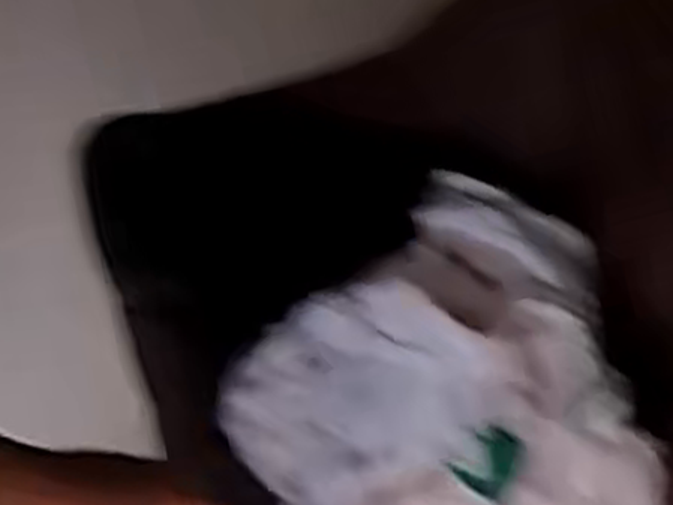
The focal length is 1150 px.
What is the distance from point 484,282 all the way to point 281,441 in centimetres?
22.3

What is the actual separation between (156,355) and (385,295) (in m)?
0.258

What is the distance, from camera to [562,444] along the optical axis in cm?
84.8

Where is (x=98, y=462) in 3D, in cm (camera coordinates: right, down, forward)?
(-11.6, 10.1, 57.1)

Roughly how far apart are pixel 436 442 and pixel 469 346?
0.079 metres

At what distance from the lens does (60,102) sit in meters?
1.683

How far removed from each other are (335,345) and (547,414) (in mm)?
187

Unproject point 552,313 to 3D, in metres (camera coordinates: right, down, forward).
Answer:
(0.168, 0.047, 0.891)

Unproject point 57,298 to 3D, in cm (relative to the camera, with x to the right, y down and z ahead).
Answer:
(-24.9, 4.0, 104.4)

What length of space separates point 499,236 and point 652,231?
0.128 m

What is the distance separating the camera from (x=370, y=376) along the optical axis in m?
0.928

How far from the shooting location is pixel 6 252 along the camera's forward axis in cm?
105.0

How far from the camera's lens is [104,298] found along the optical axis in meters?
1.041

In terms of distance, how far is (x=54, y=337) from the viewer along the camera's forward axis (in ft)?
3.429

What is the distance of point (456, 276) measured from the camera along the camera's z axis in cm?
91.2

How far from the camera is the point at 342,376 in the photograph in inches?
37.39

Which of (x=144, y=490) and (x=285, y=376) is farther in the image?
(x=285, y=376)

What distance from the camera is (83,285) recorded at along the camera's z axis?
1.041m

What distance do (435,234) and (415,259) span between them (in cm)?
3.5
